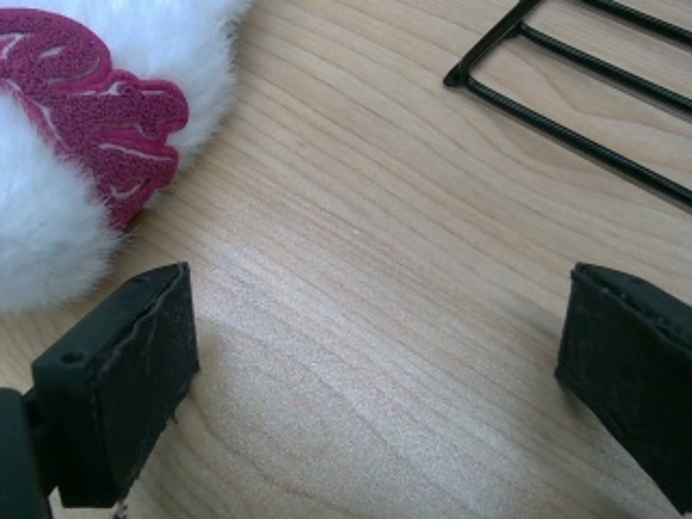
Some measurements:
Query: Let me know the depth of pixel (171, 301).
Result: 79 millimetres
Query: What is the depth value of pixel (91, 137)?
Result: 101 millimetres
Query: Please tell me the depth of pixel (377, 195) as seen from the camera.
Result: 123 millimetres
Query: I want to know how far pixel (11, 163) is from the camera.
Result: 92 millimetres
